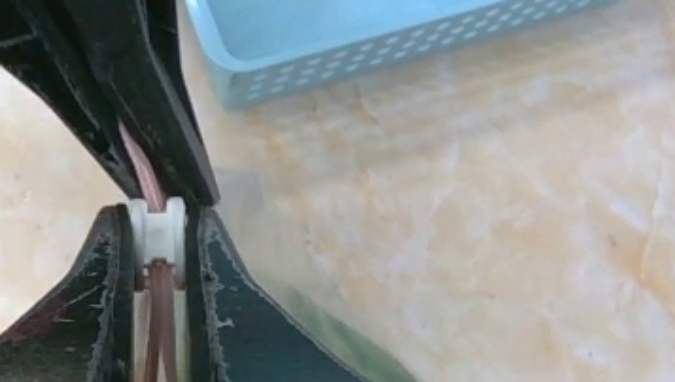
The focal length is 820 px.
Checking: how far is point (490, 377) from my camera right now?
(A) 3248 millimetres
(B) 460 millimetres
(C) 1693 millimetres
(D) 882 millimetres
(B)
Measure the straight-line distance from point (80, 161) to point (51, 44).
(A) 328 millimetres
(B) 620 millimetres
(A)
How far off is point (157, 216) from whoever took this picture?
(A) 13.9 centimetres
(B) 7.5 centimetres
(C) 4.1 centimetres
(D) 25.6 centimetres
(A)
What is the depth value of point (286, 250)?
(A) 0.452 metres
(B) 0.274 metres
(A)
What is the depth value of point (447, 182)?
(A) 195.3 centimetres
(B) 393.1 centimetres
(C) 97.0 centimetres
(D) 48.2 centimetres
(D)
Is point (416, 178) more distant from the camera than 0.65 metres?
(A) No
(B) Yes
(A)
